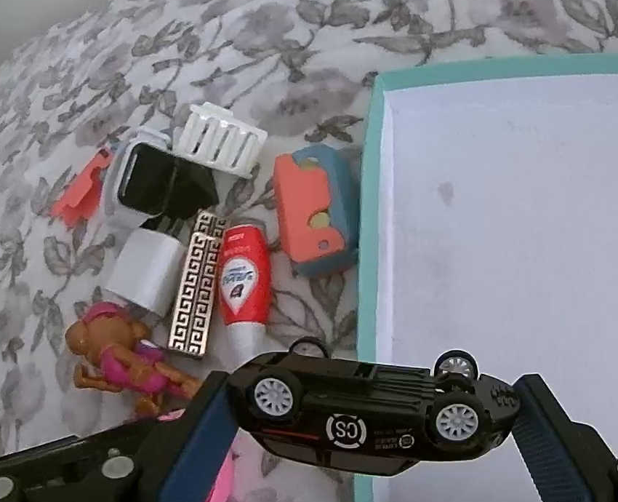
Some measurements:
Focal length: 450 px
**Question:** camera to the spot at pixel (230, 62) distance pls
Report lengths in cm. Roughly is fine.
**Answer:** It's roughly 34cm from the lens.

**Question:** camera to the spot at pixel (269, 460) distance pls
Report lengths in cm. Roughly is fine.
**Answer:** It's roughly 19cm from the lens.

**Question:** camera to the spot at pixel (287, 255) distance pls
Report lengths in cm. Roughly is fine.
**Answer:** It's roughly 22cm from the lens.

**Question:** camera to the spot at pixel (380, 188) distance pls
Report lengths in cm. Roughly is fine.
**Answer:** It's roughly 22cm from the lens.

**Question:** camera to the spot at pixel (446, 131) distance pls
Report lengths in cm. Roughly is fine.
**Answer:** It's roughly 23cm from the lens.

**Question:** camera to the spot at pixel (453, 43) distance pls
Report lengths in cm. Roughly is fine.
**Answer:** It's roughly 26cm from the lens.

